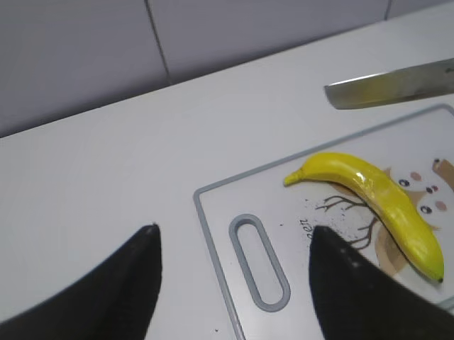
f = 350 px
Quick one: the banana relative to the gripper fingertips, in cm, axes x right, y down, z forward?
(13.2, -2.1, 28.5)
